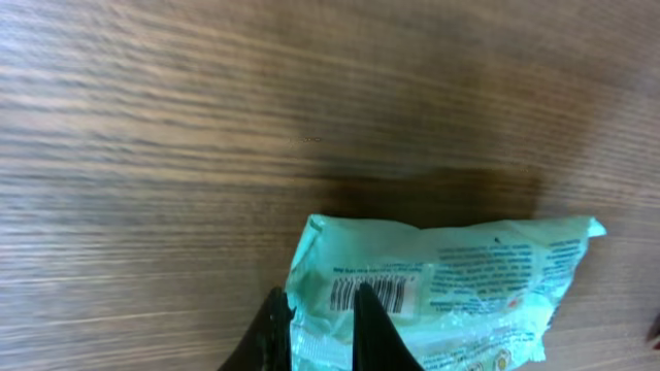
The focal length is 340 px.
Which side should I shove the teal packet @ (470,282) from, left or right, so it slides out of the frame across the closer side edge?
left
In the camera image, with column numbers increasing rightward, does the teal packet @ (470,282) have a larger or smaller column number than the gripper?
larger
